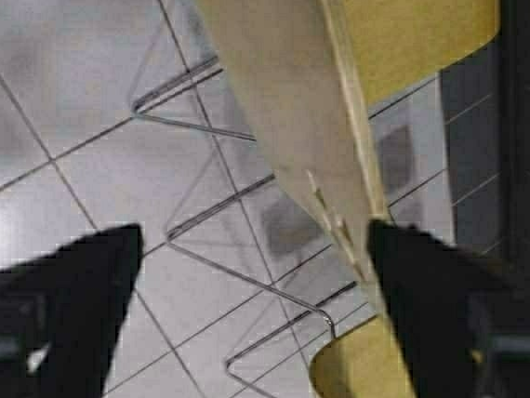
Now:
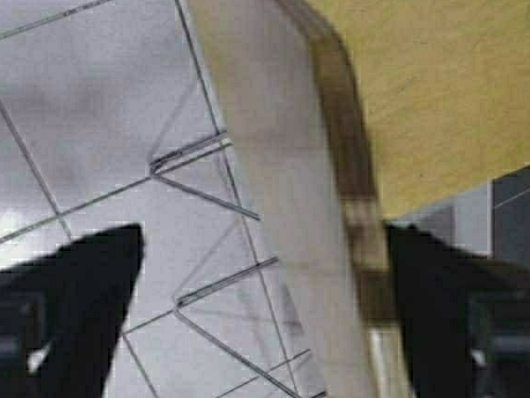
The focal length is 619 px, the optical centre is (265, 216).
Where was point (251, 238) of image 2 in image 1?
[229, 170]
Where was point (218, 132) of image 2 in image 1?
[189, 70]
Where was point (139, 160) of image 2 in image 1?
[119, 102]
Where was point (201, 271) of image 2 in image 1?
[186, 203]
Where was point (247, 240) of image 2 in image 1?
[226, 172]
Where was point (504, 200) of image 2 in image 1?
[454, 114]
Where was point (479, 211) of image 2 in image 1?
[432, 126]
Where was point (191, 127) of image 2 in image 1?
[163, 68]
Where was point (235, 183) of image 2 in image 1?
[208, 117]
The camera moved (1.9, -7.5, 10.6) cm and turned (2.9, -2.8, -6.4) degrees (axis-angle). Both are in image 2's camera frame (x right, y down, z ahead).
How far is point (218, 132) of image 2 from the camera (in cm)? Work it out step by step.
In image 1: (189, 70)
Lens distortion: small
With the camera's turn undone = (189, 70) rotated by (-2.9, 2.8, 6.4) degrees = (235, 97)
Disparity in y = 97 - 132 = -35 px
Pixels from centre = 97 - 216 = -119 px
Depth = (focal length * move down - pixels from centre * move ahead) / disparity = (619 * (-7.5) - (-119) * 10.6) / (-35) = (-4642.5 - (-1261.4)) / (-35) = -3381.1 / (-35) = 96.6 cm
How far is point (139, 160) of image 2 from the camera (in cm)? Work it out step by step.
In image 1: (119, 102)
Lens distortion: small
With the camera's turn undone = (119, 102) rotated by (-2.9, 2.8, 6.4) degrees = (163, 121)
Disparity in y = 121 - 160 = -39 px
Pixels from centre = 121 - 216 = -95 px
Depth = (focal length * move down - pixels from centre * move ahead) / disparity = (619 * (-7.5) - (-95) * 10.6) / (-39) = (-4642.5 - (-1007)) / (-39) = -3635.5 / (-39) = 93.2 cm
